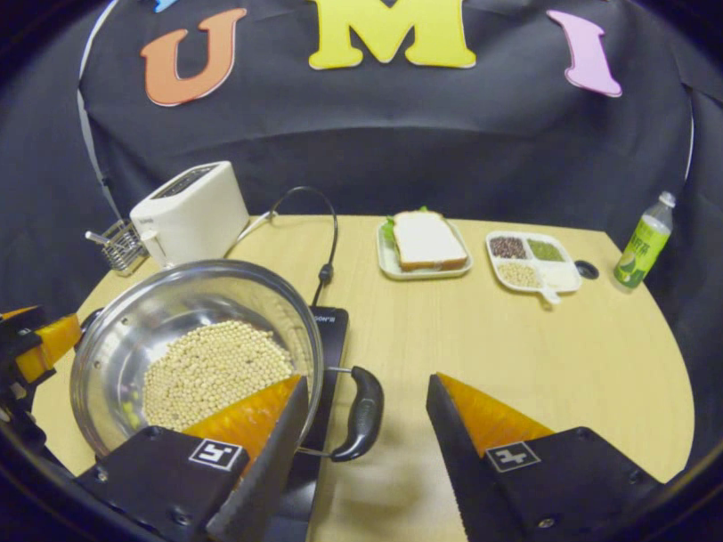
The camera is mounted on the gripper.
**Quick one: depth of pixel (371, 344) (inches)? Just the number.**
14

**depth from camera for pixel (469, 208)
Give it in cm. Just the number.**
66

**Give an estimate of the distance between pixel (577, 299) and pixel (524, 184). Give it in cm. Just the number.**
37

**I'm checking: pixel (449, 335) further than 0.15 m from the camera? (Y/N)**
Y.

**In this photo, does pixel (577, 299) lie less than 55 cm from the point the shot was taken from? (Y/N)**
Y.

